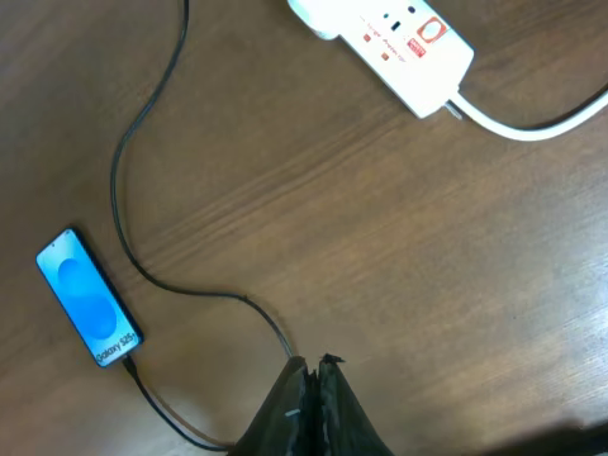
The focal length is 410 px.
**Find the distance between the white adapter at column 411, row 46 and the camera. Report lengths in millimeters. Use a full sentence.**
Looking through the camera, the white adapter at column 411, row 46 is about 338 mm away.

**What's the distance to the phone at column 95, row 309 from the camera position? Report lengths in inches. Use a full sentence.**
Relative to the camera, the phone at column 95, row 309 sits at a depth of 18.7 in.

